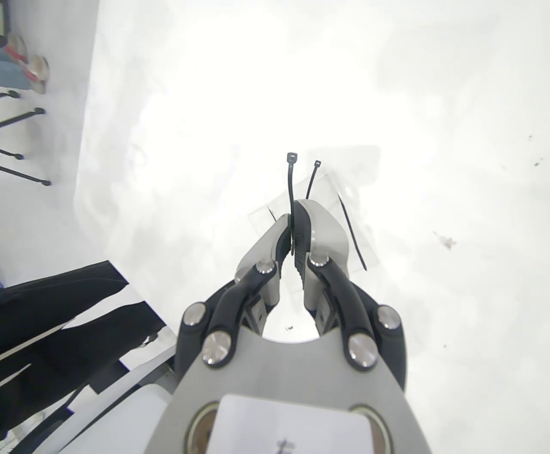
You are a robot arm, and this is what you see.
Report the point-to-point distance between the spot at pixel (206, 136) and the similar white label at (295, 424).
[1] 12.2 cm
[2] 26.4 cm
[3] 56.9 cm
[4] 5.7 cm
=> 2
Along the viewing direction, how far away is the spot at pixel (350, 189)?
[1] 18.9 cm
[2] 12.0 cm
=> 1
So is the spot at pixel (81, 307) further from the camera than 40 cm, would you say?
[1] Yes
[2] No
=> 1
nearer the camera? the similar white label at (295, 424) or the spot at pixel (406, 252)
[1] the spot at pixel (406, 252)
[2] the similar white label at (295, 424)
=> 2
Is the spot at pixel (456, 17) at less than 9 cm from the camera?
[1] Yes
[2] No
=> 2
